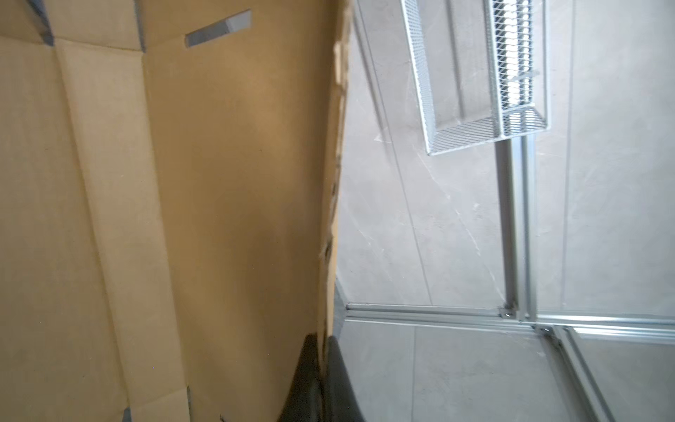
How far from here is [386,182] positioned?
0.494 meters

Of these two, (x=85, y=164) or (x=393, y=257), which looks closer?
(x=85, y=164)

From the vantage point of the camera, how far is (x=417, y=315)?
617 millimetres

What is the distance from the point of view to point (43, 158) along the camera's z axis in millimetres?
138

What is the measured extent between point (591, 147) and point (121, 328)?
0.601m

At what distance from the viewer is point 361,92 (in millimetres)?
431

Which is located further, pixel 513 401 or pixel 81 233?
pixel 513 401

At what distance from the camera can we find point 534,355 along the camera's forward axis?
18.73 inches

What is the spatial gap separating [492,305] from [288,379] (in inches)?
23.45

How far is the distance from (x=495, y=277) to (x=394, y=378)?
30.7cm

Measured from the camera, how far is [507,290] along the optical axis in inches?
20.34

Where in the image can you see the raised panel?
(238,183)

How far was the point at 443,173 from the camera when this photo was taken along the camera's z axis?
0.446 meters

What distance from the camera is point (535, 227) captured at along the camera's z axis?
1.343 feet

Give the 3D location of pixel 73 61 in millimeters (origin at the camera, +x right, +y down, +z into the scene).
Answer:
(-146, -83, 139)

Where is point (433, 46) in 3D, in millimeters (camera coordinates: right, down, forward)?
(170, -237, 362)

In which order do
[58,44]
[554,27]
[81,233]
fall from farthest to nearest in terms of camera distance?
[554,27] > [81,233] > [58,44]

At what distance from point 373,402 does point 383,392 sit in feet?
0.094
